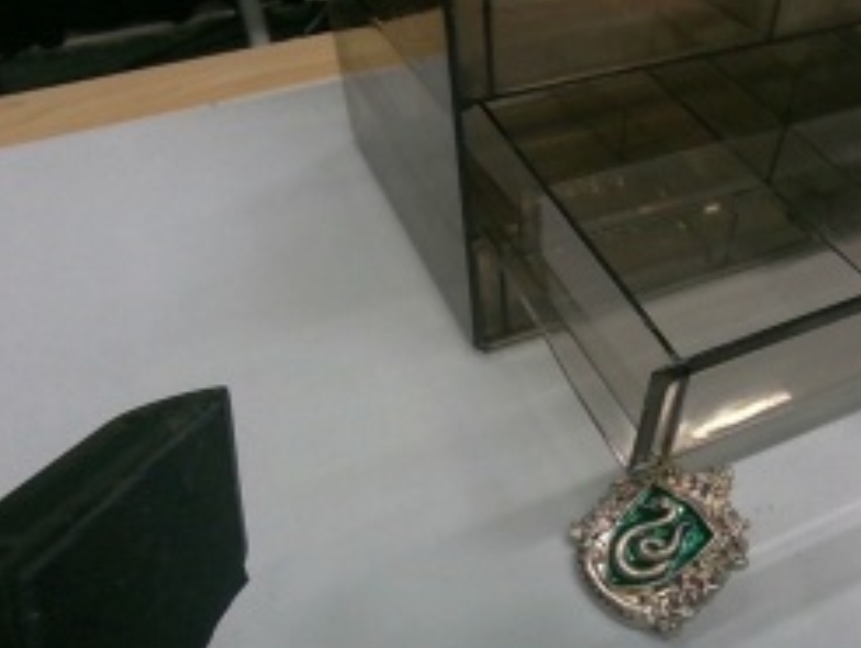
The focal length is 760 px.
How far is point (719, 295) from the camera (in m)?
0.23
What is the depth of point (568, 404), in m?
0.20
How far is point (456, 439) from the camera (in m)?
0.19
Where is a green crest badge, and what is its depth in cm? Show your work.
Pixel: (659, 541)
Edge pixels: (599, 600), (729, 477)
Size in pixels = sqrt((729 - 599)**2 + (600 - 477)**2) = 179 px
Physical size ~ 3.9 cm
Distance from the camera = focal length * physical size / size in pixels = 760 * 3.9 / 179 = 16.6 cm
